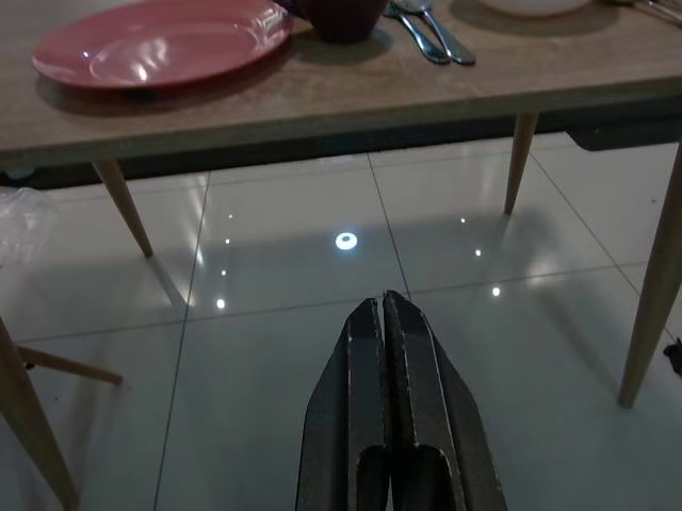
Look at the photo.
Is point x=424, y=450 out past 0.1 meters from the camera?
no
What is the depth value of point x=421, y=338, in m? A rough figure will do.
approx. 0.08 meters
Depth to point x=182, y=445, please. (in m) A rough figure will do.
approx. 0.86 meters
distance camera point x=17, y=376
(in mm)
approx. 550 millimeters
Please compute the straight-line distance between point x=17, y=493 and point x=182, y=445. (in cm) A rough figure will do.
approx. 32 centimeters
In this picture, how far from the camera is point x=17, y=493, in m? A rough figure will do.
approx. 0.84 meters
